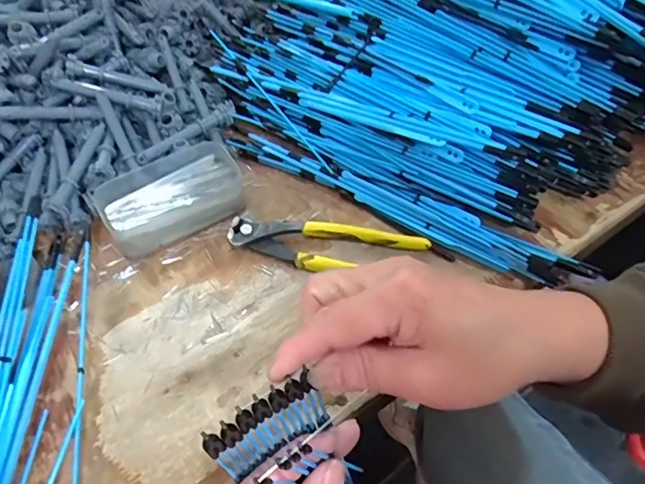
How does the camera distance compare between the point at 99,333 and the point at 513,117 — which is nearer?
the point at 99,333

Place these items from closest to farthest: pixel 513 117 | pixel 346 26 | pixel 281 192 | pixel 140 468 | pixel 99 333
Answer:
pixel 140 468 → pixel 99 333 → pixel 513 117 → pixel 281 192 → pixel 346 26

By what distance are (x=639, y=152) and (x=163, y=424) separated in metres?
0.487

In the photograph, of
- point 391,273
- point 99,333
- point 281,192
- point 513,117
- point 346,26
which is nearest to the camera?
point 391,273

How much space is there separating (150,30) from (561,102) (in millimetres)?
412

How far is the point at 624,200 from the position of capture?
0.450 meters

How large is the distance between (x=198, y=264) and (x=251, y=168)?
117 millimetres

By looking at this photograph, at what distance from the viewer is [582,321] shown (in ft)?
0.746

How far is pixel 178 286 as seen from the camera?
406 millimetres

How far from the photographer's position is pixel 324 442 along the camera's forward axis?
25.5 centimetres

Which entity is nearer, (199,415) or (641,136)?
(199,415)

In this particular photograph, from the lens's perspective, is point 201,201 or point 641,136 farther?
point 641,136

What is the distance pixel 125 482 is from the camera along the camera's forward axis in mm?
323

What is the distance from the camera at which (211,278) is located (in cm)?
41.2

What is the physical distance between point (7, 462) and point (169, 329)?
128mm

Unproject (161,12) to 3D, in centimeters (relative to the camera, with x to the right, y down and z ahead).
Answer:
(-17.3, -24.7, 53.9)

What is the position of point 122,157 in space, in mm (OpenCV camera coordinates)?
(-181, -77, 456)

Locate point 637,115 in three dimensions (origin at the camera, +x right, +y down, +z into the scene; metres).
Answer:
(0.266, -0.107, 0.423)

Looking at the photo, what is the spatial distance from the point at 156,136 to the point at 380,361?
1.166 feet

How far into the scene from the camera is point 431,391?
0.695 ft

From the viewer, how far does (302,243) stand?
0.433 meters

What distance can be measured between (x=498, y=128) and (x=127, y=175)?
327 millimetres

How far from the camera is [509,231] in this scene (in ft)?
1.396
